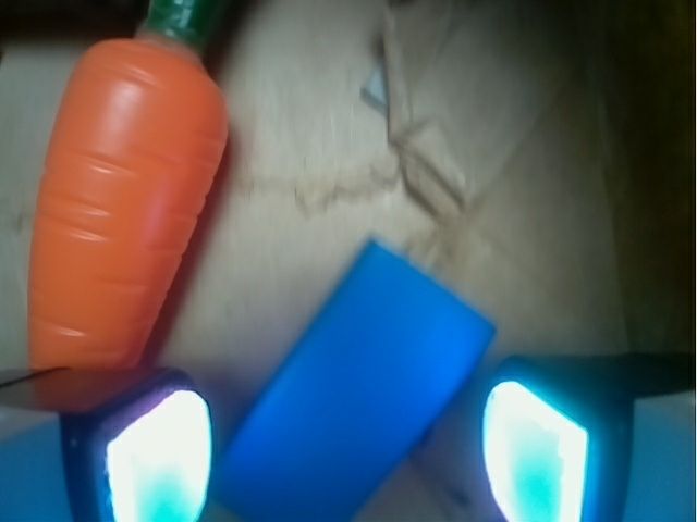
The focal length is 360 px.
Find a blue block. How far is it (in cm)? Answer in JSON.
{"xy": [390, 347], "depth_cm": 6.5}
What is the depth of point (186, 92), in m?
0.056
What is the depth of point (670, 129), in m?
0.080
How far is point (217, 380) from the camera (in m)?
0.079
